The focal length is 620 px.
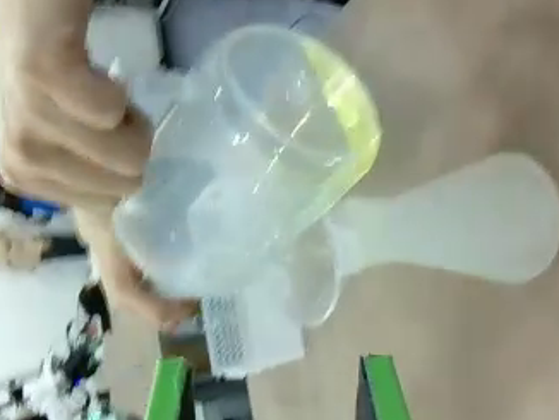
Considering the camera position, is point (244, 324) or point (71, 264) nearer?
point (244, 324)

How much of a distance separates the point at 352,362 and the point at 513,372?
0.27 m

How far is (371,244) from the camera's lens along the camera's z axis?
39.2 cm

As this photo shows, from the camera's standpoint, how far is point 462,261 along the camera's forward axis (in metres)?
0.42

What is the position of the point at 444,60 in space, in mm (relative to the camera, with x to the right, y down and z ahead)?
(153, -137, 549)

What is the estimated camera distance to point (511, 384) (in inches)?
19.57

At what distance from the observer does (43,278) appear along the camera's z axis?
176.53 inches

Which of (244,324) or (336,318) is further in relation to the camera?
(244,324)

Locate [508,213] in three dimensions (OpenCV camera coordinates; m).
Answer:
(0.162, 0.002, 0.420)

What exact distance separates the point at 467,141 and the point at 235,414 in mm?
1555

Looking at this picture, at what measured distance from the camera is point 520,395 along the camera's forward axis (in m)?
0.49

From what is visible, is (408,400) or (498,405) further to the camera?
(408,400)

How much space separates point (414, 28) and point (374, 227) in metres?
0.28

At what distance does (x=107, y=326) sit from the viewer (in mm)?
2517

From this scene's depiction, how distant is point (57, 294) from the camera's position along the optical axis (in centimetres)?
451.8

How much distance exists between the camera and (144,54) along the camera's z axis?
3.91 metres

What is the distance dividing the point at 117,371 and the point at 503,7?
2287 millimetres

